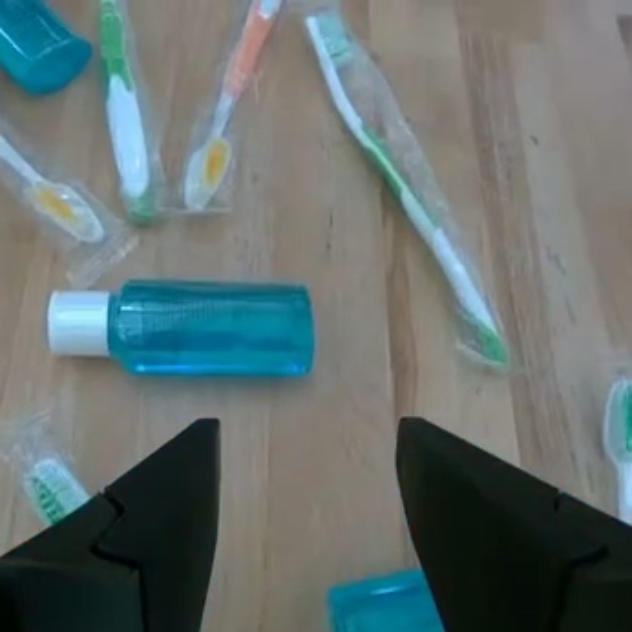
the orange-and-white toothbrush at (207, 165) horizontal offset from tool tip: left 2.9cm
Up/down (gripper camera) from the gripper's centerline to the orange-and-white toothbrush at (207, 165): up
